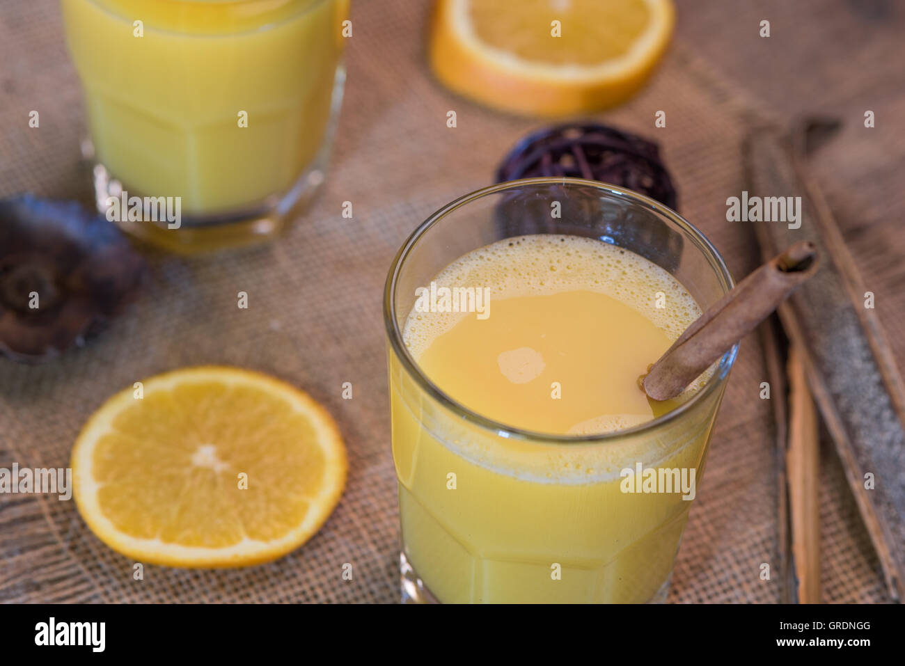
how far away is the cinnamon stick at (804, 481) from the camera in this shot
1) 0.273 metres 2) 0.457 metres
2)
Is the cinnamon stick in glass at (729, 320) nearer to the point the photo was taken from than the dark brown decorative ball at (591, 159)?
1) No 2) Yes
2)
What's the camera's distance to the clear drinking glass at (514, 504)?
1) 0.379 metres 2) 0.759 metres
1)
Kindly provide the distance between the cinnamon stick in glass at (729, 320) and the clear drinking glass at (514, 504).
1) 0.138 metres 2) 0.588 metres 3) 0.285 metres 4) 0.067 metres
4)
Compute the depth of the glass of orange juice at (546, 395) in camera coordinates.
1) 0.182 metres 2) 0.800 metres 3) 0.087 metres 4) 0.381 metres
4)
